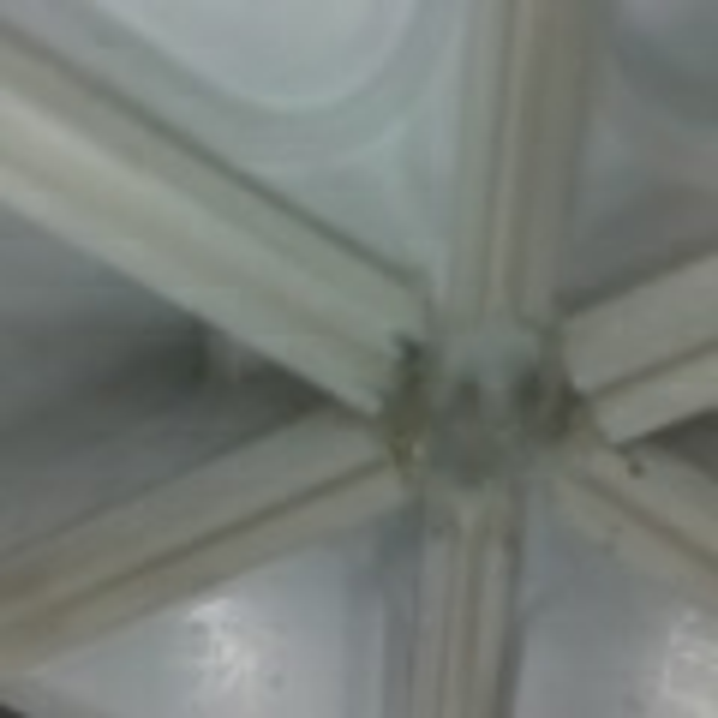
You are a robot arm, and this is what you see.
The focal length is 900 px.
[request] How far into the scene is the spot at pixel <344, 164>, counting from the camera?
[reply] Roughly 8.2 cm.
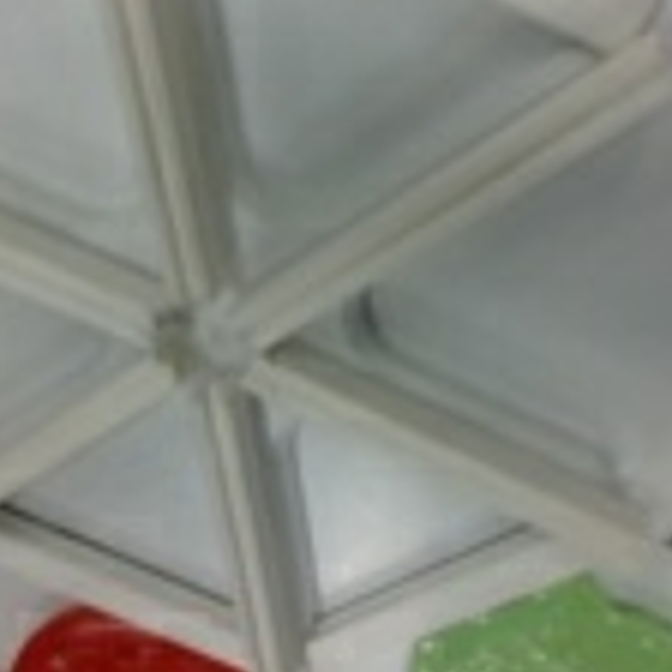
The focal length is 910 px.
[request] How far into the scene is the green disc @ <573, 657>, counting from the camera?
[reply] Roughly 19.8 cm.
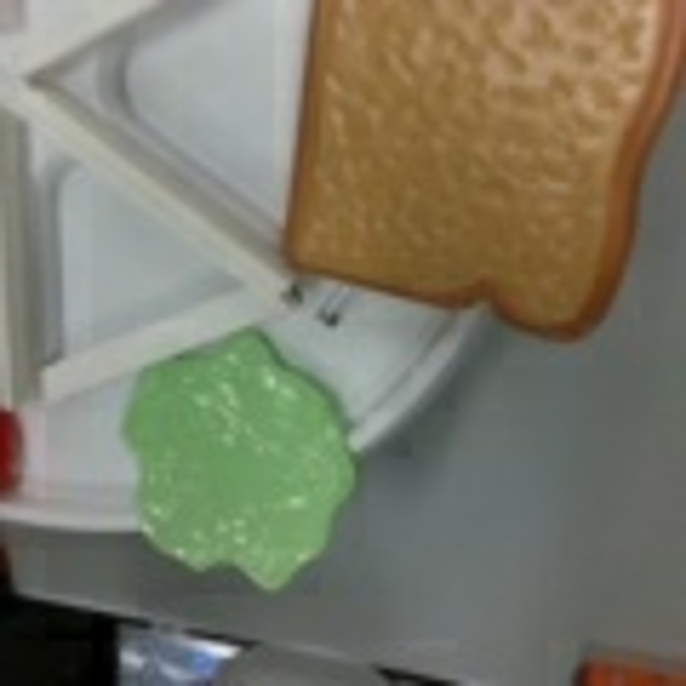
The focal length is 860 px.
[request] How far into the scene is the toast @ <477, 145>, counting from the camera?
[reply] Roughly 19.5 cm.
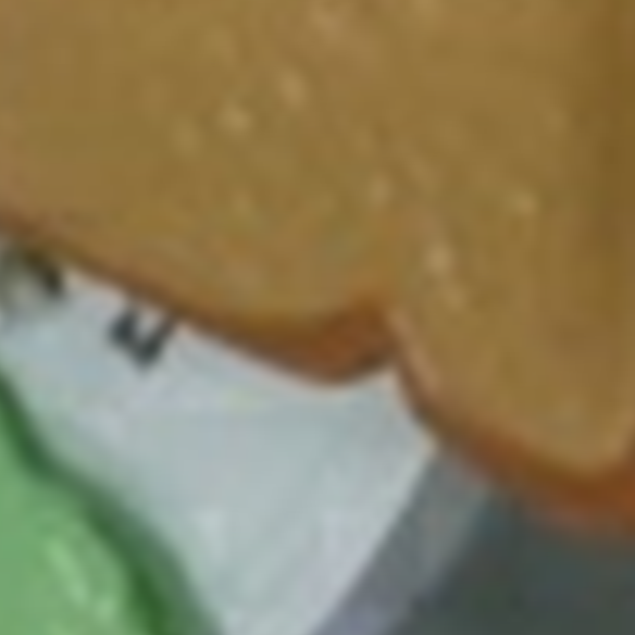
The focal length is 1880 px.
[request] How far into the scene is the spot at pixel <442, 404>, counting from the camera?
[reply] Roughly 13.2 cm.
